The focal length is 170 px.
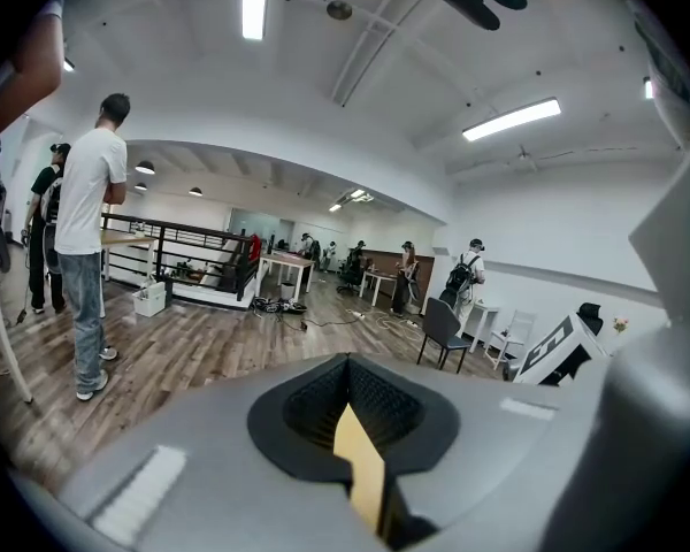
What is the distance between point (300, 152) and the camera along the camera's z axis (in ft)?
7.216

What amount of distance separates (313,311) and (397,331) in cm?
149.3

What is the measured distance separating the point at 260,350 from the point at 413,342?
84.17 inches

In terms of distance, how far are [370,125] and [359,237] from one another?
367.3 centimetres

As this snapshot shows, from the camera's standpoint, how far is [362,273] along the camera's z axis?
5.334 meters

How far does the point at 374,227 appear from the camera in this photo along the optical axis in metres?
5.845

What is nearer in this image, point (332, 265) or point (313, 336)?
point (313, 336)

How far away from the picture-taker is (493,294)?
2.602 m

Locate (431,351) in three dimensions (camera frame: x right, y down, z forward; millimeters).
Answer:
(1260, 1112, 2272)

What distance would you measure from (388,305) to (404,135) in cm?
388.8

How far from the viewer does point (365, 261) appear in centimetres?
546.3

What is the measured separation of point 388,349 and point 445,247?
2.638 metres

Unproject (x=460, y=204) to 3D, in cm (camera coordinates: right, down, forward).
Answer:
(257.7, -160.0, 326.4)

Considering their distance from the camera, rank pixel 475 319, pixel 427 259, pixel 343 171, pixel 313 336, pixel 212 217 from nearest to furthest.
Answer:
pixel 313 336
pixel 343 171
pixel 475 319
pixel 427 259
pixel 212 217

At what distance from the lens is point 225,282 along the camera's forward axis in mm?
2762

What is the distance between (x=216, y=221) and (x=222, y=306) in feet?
14.265

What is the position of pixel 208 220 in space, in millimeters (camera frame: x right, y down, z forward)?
(-4528, -1817, 4785)

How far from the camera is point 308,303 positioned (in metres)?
3.386

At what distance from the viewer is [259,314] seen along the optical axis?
230.5 cm

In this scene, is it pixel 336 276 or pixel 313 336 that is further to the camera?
pixel 336 276

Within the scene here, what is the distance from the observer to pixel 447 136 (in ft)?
7.133

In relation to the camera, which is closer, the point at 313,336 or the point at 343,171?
the point at 313,336

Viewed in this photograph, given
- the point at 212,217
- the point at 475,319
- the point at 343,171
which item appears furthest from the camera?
the point at 212,217
